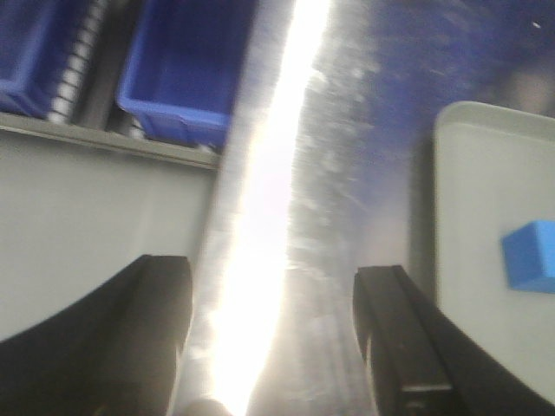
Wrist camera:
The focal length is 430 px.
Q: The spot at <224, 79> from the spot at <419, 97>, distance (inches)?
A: Roughly 24 inches in a straight line.
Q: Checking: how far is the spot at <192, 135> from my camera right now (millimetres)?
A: 830 millimetres from the camera.
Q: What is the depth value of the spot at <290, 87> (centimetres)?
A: Somewhere near 32 centimetres.
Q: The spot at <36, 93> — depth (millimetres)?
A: Approximately 777 millimetres.
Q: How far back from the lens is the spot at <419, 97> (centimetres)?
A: That's 34 centimetres.
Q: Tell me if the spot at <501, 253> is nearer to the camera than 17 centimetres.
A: No.
